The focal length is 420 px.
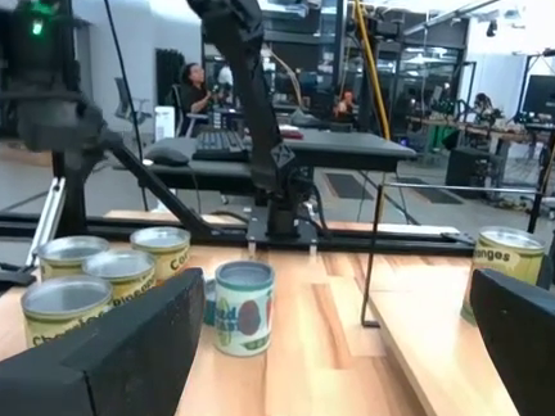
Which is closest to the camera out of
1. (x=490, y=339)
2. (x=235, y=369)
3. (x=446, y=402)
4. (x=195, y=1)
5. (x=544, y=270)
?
(x=490, y=339)

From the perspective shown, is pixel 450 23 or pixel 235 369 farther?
pixel 450 23

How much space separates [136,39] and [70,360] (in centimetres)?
511.8

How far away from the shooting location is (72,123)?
418 millimetres

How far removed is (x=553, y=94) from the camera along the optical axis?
13.237ft

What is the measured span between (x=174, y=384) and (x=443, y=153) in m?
5.338

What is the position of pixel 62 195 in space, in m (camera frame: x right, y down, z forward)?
(-0.345, -0.019, 0.689)

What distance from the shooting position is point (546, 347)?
0.075 metres

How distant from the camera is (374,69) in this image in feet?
4.217

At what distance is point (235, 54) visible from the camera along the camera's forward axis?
0.590 metres

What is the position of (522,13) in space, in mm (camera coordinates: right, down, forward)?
(2683, -2134, 4372)

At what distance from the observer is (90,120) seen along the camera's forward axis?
43.8cm

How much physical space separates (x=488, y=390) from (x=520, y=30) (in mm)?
5254

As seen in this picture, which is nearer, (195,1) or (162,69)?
(195,1)

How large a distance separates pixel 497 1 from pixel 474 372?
5220 mm

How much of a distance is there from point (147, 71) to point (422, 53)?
3.105m

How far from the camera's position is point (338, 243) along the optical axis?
74.8 centimetres

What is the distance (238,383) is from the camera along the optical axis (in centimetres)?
40.1

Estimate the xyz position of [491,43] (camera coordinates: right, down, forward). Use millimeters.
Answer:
(2442, -1884, 4582)

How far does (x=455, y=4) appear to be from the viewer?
14.581ft

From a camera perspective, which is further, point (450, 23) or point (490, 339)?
point (450, 23)

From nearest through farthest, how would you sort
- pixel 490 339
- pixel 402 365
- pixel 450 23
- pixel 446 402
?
pixel 490 339
pixel 446 402
pixel 402 365
pixel 450 23

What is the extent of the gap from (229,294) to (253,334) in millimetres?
53
